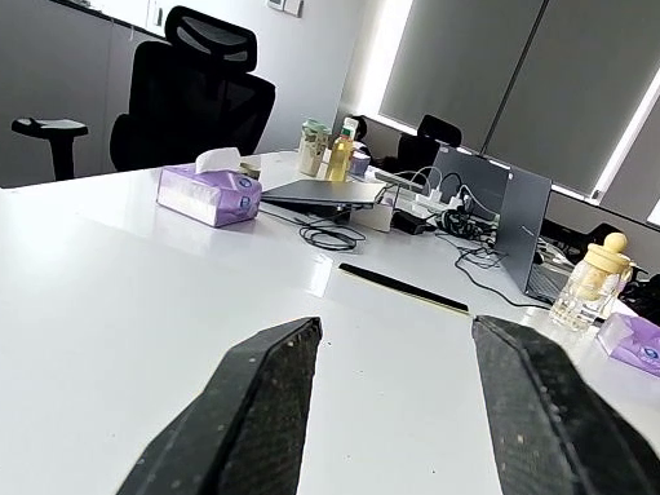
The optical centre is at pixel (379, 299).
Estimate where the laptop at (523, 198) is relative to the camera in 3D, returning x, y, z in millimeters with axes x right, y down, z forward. [307, -233, 881]
